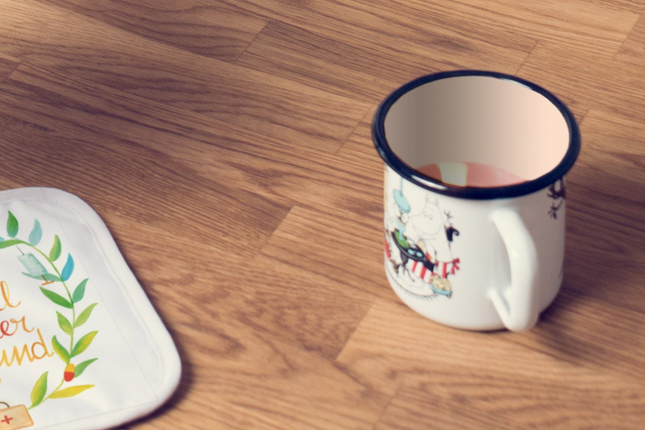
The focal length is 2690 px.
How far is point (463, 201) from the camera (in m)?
1.24
